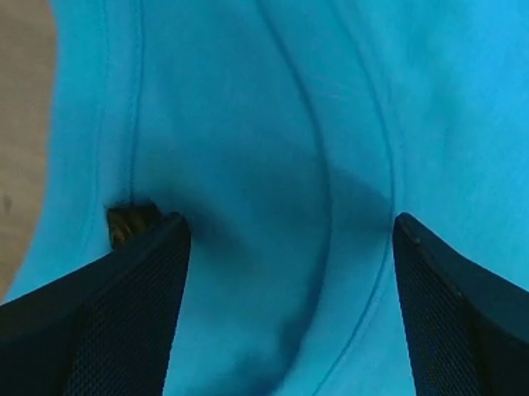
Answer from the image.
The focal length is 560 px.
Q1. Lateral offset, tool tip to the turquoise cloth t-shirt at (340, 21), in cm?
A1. 1.4 centimetres to the right

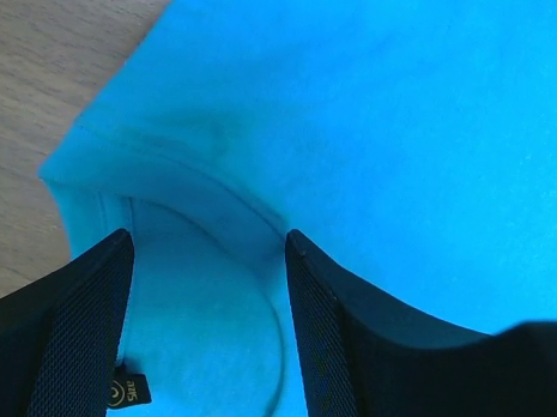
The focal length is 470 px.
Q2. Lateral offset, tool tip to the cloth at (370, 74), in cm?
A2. 5.0 centimetres to the right

